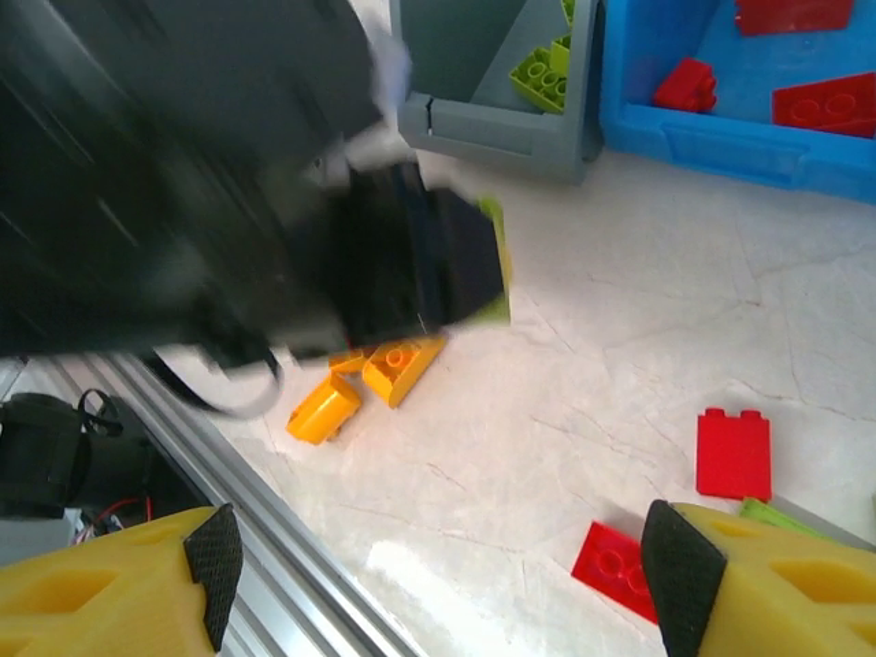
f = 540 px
The correct sideways move for the gripper to line up with the green brick at (537,82) is to the right.
In the image, the sideways direction away from the red lego at (734,464) for the gripper is left.
In this photo, the way the grey bin at (463,112) must go, left or right, to reach the red lego at (734,464) is right.
Looking at the image, the red lego at (734,464) is positioned relative to the grey bin at (463,112) in this vertical direction: down.
toward the grey bin at (463,112), the camera-relative depth direction for the red lego at (734,464): farther
The green brick at (537,82) is the target; the vertical direction the red lego at (734,464) needs to travel in the image is up.
toward the green brick at (537,82), the camera-relative depth direction for the red lego at (734,464): farther
